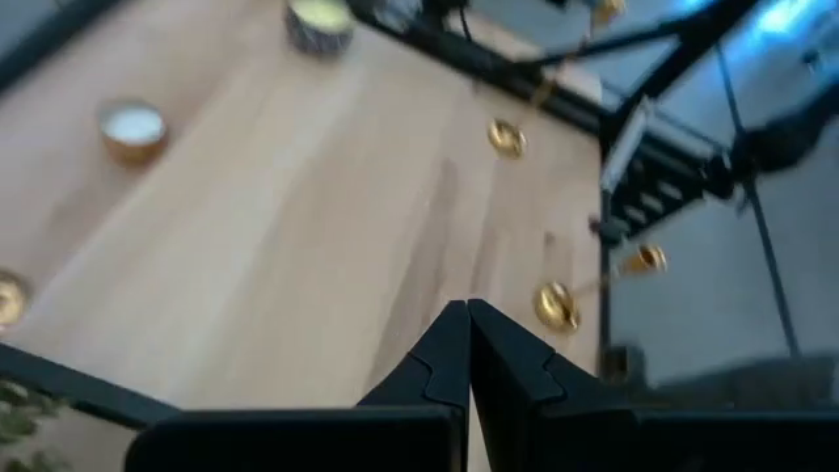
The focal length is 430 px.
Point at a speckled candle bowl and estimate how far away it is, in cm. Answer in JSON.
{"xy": [331, 26], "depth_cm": 38.2}
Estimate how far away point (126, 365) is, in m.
0.240
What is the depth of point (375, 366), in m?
0.288
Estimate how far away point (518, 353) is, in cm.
7.4
